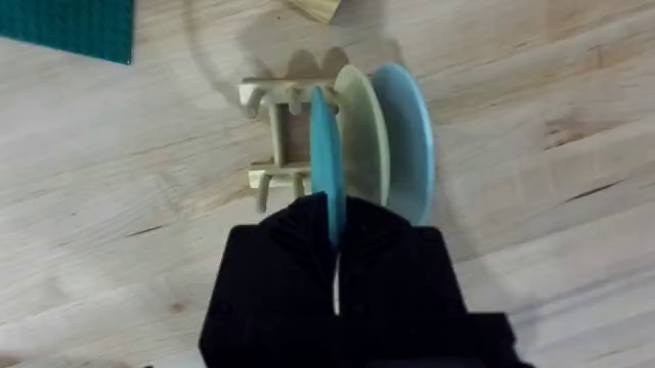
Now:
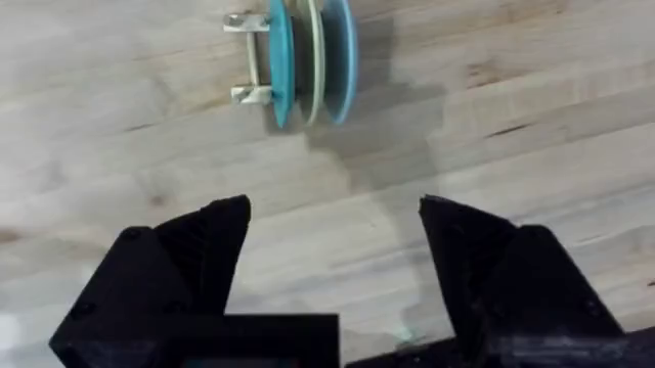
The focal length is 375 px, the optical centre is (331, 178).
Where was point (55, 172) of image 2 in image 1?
[52, 288]
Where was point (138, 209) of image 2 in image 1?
[155, 317]
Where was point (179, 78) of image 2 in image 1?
[192, 170]
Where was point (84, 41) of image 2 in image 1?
[69, 138]
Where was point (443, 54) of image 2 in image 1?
[516, 112]
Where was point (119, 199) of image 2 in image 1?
[131, 309]
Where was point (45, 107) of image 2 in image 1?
[30, 219]
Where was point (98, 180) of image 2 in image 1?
[105, 291]
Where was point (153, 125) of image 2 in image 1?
[164, 226]
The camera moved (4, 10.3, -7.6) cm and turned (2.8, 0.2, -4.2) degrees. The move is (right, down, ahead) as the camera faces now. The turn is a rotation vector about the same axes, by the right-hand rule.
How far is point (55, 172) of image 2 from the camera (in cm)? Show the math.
Same point in image 1: (52, 288)
Lens distortion: small
Without the rotation = (52, 288) rotated by (-2.8, -0.2, 4.2) degrees = (38, 287)
Shift in y = 287 - 172 = 115 px
Pixels from centre = 287 - 178 = 109 px
Depth = (focal length * move down - pixels from centre * move ahead) / shift = (375 * 10.3 - 109 * (-7.6)) / 115 = (3862.5 - (-828.4)) / 115 = 4690.9 / 115 = 40.8 cm
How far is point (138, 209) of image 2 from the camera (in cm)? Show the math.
Same point in image 1: (155, 317)
Lens distortion: small
Without the rotation = (155, 317) rotated by (-2.8, -0.2, 4.2) degrees = (139, 325)
Shift in y = 325 - 209 = 116 px
Pixels from centre = 325 - 178 = 147 px
Depth = (focal length * move down - pixels from centre * move ahead) / shift = (375 * 10.3 - 147 * (-7.6)) / 116 = (3862.5 - (-1117.2)) / 116 = 4979.7 / 116 = 42.9 cm
